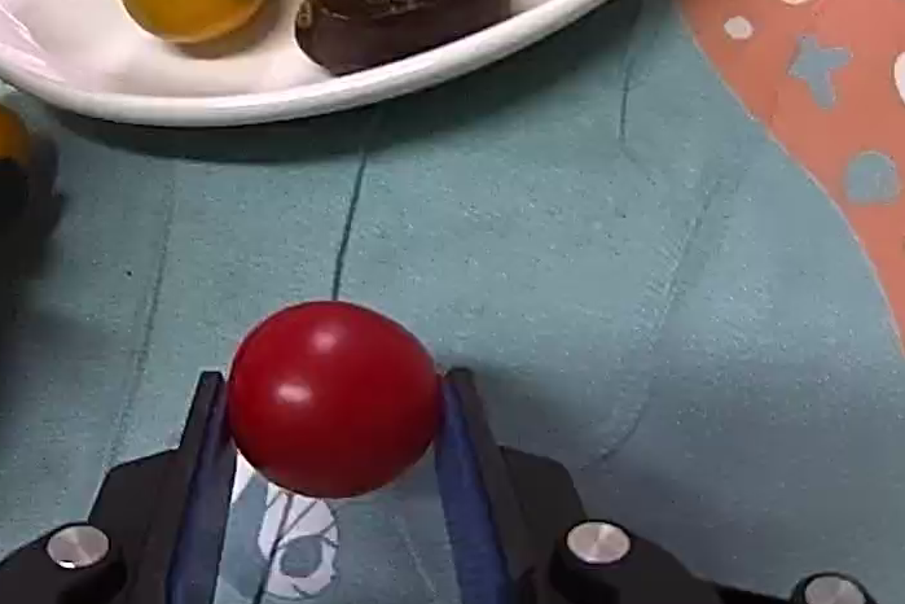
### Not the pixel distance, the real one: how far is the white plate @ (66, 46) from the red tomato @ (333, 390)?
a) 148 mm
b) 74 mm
a

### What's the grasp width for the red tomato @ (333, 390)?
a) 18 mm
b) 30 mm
b

